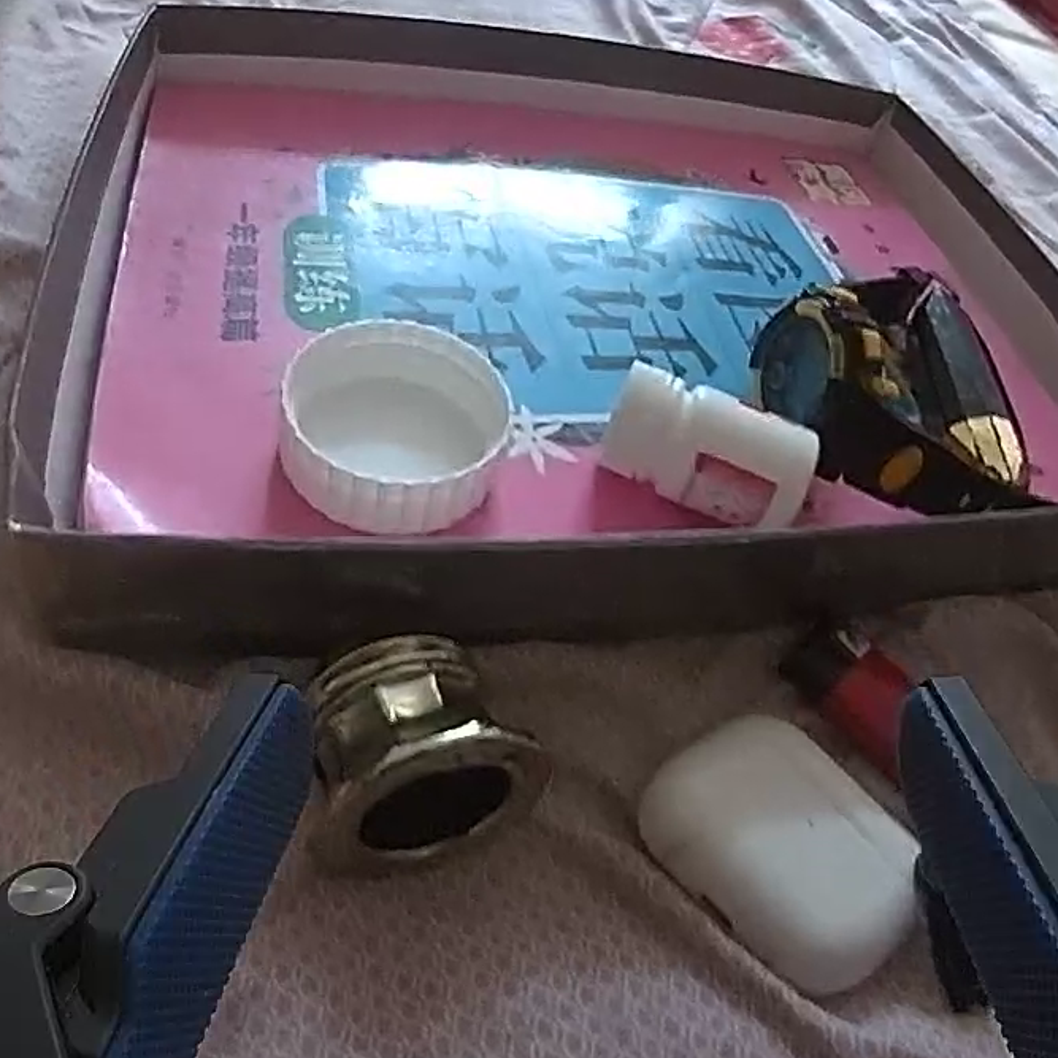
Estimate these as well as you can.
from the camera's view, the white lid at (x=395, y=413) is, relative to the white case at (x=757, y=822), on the left.
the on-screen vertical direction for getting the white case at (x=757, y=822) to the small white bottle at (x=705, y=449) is up
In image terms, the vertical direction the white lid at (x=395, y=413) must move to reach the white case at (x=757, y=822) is down.
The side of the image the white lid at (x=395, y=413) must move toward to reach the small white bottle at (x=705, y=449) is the right.
